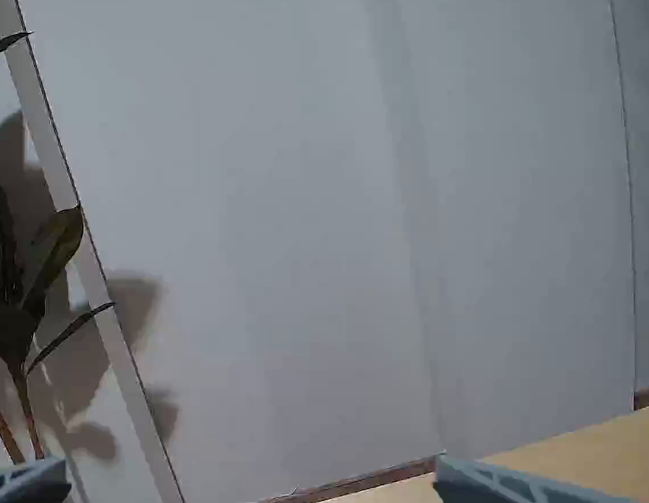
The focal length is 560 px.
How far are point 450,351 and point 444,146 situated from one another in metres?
0.50

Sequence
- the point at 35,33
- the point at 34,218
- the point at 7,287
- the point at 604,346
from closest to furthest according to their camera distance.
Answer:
1. the point at 7,287
2. the point at 34,218
3. the point at 35,33
4. the point at 604,346

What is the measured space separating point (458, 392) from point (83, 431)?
0.94 meters

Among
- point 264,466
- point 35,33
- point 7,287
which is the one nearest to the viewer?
point 7,287

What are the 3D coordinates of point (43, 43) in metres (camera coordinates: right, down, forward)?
(-0.639, -0.493, 1.222)

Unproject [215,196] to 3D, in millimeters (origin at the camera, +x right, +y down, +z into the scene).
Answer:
(-265, -142, 1368)

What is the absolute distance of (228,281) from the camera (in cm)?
141.9

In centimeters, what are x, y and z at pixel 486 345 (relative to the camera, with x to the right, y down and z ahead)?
(40.1, 22.5, 137.3)

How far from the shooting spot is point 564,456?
1.487 ft

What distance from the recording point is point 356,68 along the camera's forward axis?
1362mm

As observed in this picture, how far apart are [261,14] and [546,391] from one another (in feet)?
3.82

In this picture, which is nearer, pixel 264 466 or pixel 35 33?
pixel 35 33

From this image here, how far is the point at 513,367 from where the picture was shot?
1.40m

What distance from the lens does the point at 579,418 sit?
57.92 inches

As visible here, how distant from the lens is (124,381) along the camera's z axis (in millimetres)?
1289

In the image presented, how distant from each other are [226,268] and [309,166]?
1.084 feet

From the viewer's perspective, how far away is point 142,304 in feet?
4.57

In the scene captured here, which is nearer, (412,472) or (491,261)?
(491,261)

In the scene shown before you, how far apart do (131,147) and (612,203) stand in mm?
1155

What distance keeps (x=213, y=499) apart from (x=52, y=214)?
0.96m

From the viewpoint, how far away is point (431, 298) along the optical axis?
4.673 feet

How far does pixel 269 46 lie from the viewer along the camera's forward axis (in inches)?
51.87

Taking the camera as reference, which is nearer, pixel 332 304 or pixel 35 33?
pixel 35 33
